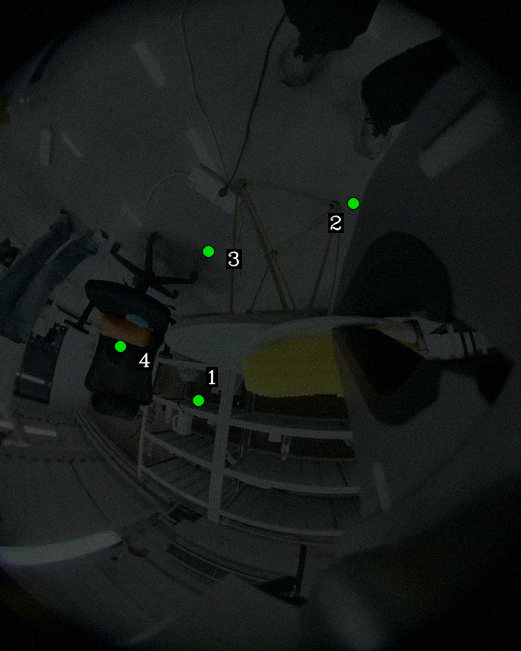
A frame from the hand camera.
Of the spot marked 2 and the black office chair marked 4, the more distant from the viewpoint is the black office chair marked 4.
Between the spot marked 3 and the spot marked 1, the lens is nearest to the spot marked 3.
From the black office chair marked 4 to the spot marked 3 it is 878 millimeters.
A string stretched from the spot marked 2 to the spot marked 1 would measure 2291 millimeters.
